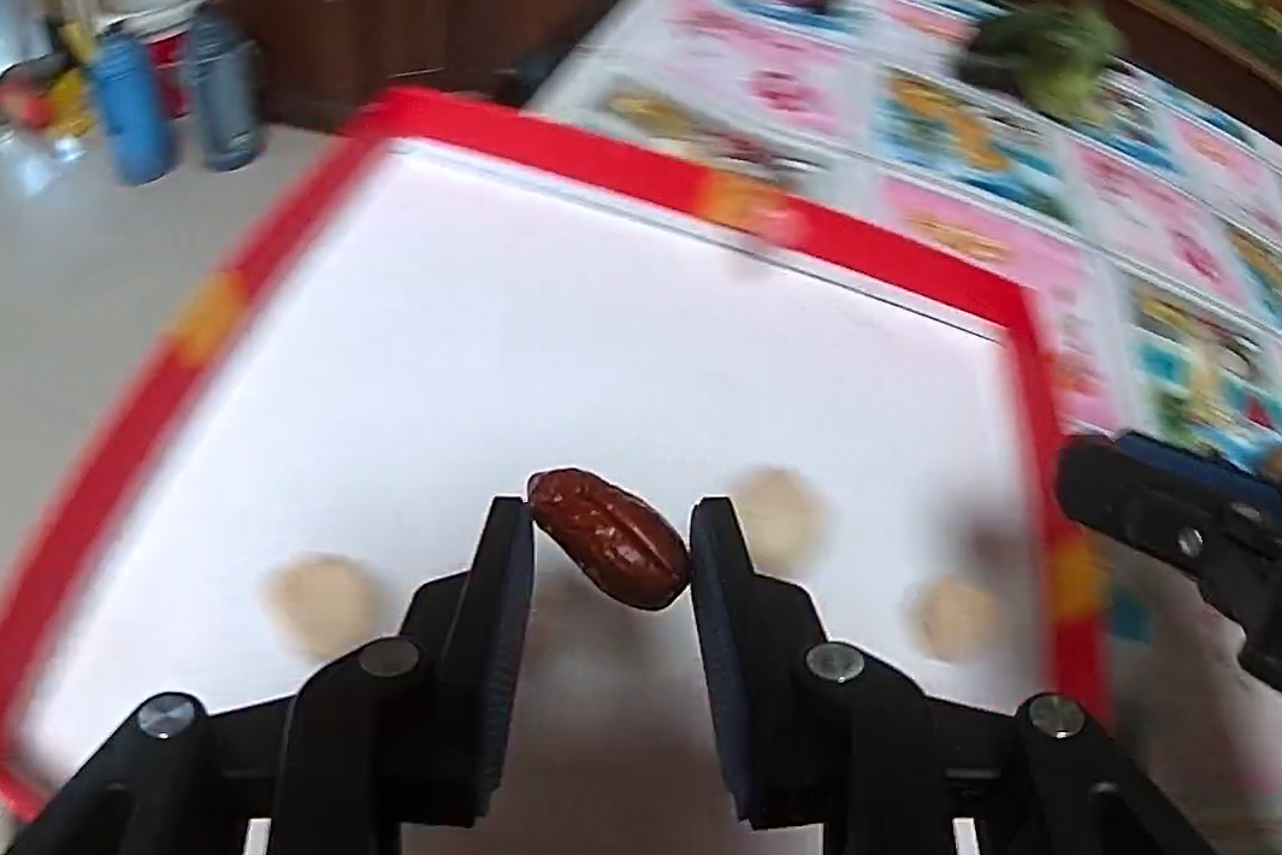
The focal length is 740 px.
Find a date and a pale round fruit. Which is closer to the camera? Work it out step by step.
Date: at (624, 544), depth ~ 11.6 cm
Pale round fruit: at (323, 599), depth ~ 14.6 cm
Compare the depths: 11.6 < 14.6
Closer to the camera: date
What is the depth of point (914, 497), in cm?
21.2
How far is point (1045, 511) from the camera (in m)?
0.204
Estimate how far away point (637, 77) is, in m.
0.360
